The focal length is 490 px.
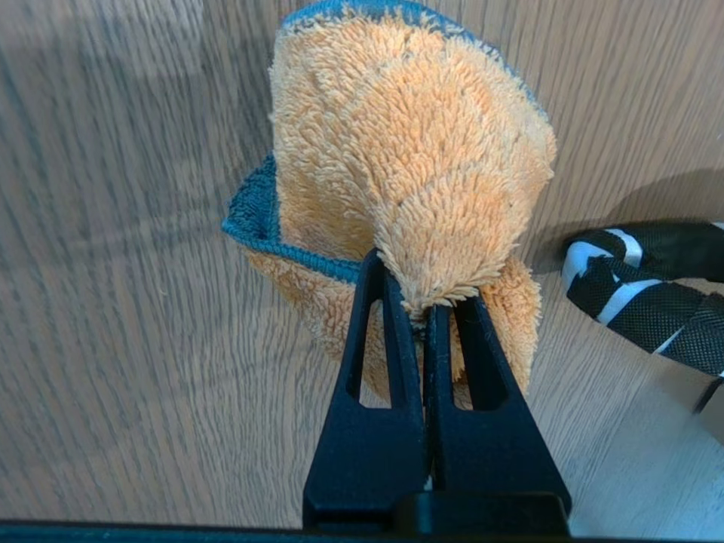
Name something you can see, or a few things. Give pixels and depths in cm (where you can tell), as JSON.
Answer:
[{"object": "floor", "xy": [78, 301], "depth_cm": 20.4}, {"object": "fluffy orange cloth", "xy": [403, 136]}]

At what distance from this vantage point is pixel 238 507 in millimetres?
314

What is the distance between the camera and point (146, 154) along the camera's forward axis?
0.597 ft

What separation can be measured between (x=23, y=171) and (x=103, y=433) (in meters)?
0.14

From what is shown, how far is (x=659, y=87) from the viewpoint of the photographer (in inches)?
9.98

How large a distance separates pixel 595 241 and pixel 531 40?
11.6cm

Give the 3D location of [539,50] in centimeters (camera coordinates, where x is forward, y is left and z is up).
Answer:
(21.7, -8.0, 9.9)

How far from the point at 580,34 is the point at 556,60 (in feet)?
0.05

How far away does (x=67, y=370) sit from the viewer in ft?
0.72

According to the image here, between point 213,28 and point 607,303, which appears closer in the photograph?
point 213,28

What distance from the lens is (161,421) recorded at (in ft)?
0.84

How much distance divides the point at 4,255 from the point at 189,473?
0.526 ft

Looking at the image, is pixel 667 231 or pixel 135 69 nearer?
pixel 135 69

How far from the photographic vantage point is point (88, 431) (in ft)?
0.80

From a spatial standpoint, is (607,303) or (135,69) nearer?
(135,69)

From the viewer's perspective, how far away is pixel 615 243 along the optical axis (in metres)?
0.27

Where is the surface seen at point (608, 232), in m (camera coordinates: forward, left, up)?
(0.274, -0.140, 0.022)

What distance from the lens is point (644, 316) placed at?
22.8 centimetres
